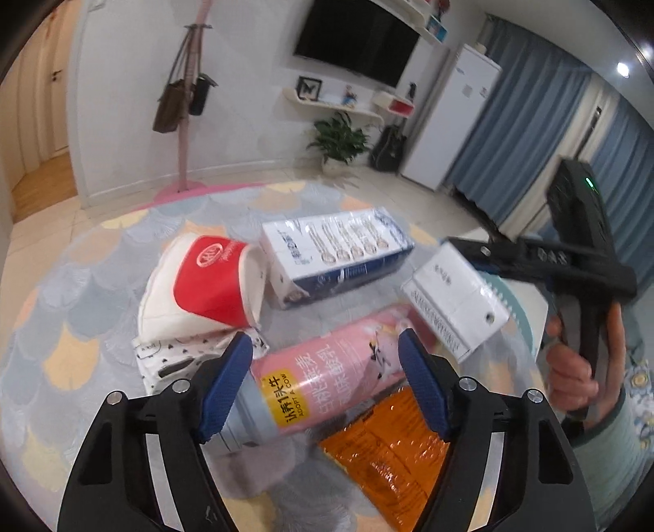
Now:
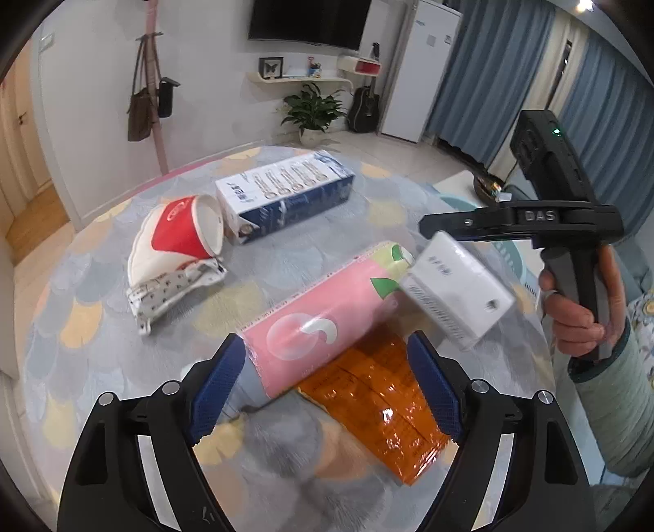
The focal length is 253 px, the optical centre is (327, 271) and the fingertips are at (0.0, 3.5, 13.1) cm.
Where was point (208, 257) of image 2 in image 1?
[247, 327]
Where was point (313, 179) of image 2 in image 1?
[374, 244]
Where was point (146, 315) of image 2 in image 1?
[157, 383]
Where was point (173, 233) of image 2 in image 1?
[206, 289]
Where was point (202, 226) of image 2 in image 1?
[247, 289]
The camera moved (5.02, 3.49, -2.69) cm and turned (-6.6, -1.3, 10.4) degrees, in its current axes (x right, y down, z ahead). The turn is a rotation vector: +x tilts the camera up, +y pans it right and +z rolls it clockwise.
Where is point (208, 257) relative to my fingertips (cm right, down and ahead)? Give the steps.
Match in image 1: (247, 327)
Lens distortion: too large to triangulate
Depth ~ 17.0 cm
Right of the camera ~ -8.7 cm
Down from the camera ~ -1.0 cm
Offset = (right, down, depth) - fingertips = (-8.7, -1.0, 17.0) - (0.0, 3.5, 13.1) = (-8.7, -4.5, 3.9) cm
Would closing now pinch that exact spot? no
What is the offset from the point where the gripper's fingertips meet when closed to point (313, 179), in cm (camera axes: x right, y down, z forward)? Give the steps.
Match in image 1: (374, 244)
Lens distortion: small
Corrected for the turn = (374, 244) rotated by (6.6, 1.3, -10.4) degrees = (373, 205)
Parallax in x = 373 - 313 = 60 px
Pixels from centre = 373 - 327 = 46 px
Depth = (focal length * move right - pixels from centre * move ahead) / parallax = (253 * 5.02 - 46 * (-2.69)) / 60 = (1270.06 - (-123.74)) / 60 = 1393.8 / 60 = 23.2 cm
Right of the camera ~ -1.3 cm
Down from the camera ~ -8.9 cm
Offset = (right, down, depth) - fingertips = (-1.3, -8.9, 23.2) - (0.0, 3.5, 13.1) = (-1.3, -12.4, 10.1) cm
Would closing now pinch that exact spot? no
